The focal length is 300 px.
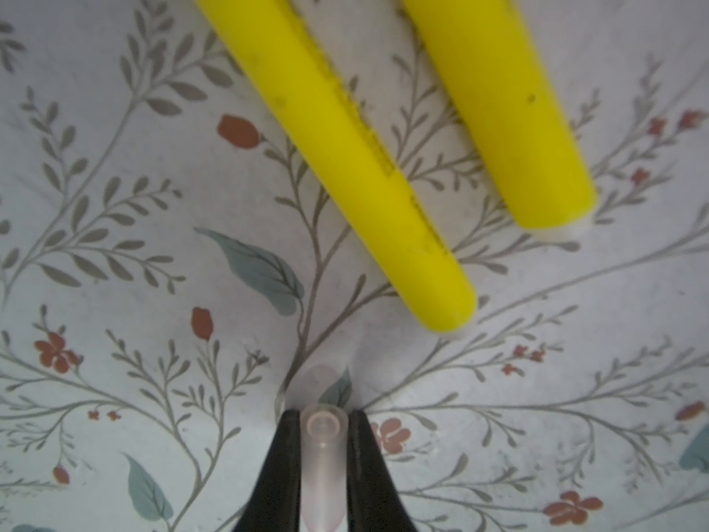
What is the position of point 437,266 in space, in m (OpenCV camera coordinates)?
(0.017, 0.000, 0.066)

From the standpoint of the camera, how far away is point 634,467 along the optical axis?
0.11 meters

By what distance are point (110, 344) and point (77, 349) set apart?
0.01 meters

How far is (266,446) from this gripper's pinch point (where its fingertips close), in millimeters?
22

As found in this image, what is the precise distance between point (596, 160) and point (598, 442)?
0.09 meters

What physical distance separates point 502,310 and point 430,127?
0.168ft

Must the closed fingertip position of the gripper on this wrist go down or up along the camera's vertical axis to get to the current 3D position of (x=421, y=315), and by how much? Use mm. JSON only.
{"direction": "up", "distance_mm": 37}

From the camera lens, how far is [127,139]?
2.56 inches

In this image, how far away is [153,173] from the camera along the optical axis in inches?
2.67

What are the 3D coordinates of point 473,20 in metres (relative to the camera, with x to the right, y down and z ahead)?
(0.020, -0.039, 0.052)

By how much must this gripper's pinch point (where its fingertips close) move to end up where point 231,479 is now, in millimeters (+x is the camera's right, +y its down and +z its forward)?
(-34, 24, 9)

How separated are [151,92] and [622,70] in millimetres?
104

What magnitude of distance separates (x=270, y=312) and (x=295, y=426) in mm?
30

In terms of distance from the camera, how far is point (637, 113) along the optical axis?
0.239 feet

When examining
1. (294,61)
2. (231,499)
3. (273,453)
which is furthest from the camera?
(231,499)

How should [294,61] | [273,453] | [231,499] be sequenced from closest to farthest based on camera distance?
[294,61], [273,453], [231,499]

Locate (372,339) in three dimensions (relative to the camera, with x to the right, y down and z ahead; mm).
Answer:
(5, 20, 88)

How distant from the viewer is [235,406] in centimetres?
9.3

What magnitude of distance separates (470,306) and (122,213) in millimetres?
88

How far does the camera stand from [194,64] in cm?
6.1

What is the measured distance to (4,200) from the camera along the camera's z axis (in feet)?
0.22

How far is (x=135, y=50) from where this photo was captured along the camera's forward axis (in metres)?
0.06

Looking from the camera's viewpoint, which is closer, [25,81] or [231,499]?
[25,81]

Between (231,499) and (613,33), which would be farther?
(231,499)

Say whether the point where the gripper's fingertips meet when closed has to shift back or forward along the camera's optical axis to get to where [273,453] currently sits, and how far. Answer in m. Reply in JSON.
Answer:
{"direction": "back", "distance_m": 0.023}

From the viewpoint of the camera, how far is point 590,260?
0.278 feet
